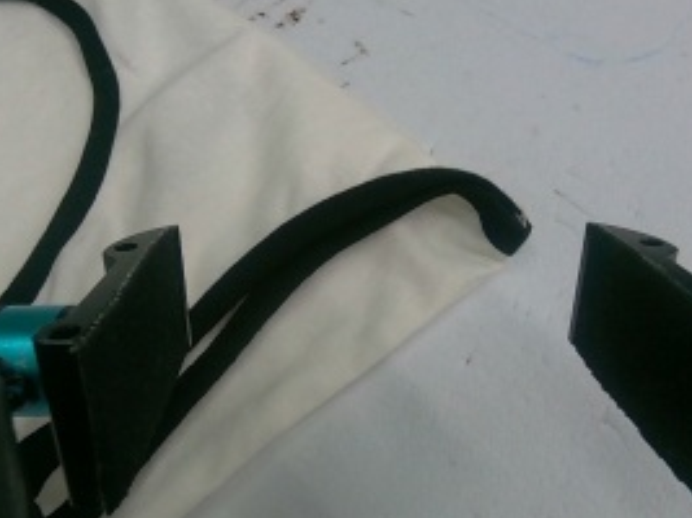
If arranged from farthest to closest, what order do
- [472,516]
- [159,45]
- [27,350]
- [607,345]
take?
[159,45] > [472,516] > [607,345] > [27,350]

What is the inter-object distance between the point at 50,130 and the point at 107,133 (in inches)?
0.77

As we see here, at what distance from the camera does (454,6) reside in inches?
9.36

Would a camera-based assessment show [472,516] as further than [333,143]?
No

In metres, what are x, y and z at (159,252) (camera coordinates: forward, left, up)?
(0.095, 0.032, 0.001)

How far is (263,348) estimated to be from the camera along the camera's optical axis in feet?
0.498

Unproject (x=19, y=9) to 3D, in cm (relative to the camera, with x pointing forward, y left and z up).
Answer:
(22.0, 13.1, 10.0)

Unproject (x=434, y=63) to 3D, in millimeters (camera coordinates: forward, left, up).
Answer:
(218, -34, 75)

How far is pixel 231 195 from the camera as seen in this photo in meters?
0.177

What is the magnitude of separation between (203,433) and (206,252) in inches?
2.10

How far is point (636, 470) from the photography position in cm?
14.3

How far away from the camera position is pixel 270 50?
215 millimetres

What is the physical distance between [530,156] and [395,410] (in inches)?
4.07

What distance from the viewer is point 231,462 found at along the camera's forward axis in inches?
5.35

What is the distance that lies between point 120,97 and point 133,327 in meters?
0.142

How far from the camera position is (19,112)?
19.0 cm

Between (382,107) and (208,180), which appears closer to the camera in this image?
(208,180)

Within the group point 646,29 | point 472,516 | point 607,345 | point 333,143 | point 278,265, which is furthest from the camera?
point 646,29

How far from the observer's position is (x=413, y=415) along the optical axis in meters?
0.146

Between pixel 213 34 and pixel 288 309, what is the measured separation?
12.3 cm

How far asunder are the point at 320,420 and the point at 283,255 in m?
0.049

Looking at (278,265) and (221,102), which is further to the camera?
(221,102)

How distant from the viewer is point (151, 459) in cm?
13.5
